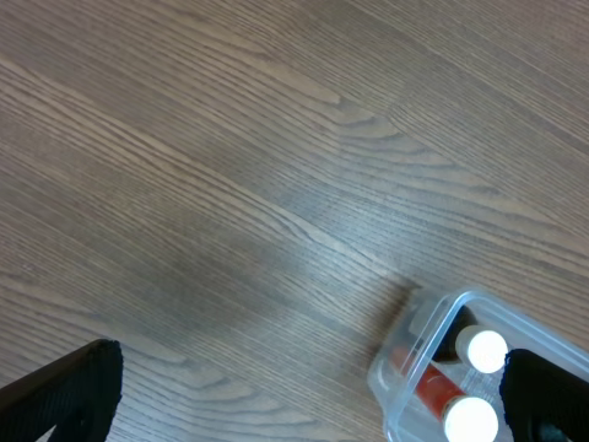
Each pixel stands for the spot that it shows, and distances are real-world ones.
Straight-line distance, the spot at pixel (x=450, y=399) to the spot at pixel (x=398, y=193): 8 in.
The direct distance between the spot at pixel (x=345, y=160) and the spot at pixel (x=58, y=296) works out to 11 in.
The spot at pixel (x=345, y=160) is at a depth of 15 in.
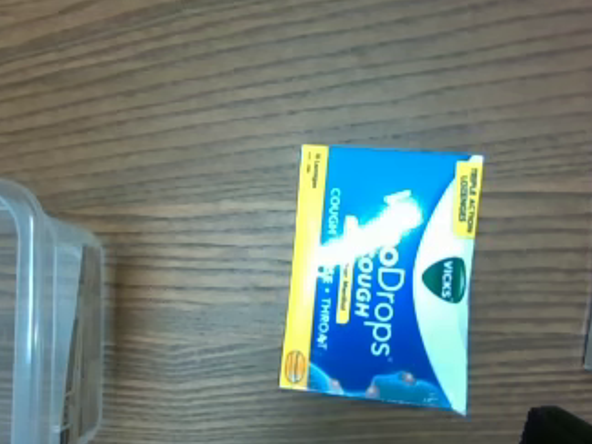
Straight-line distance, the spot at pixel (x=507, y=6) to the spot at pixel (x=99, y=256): 10 in.
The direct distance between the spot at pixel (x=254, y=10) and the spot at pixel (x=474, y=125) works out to 5 in.
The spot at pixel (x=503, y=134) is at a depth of 12 in.
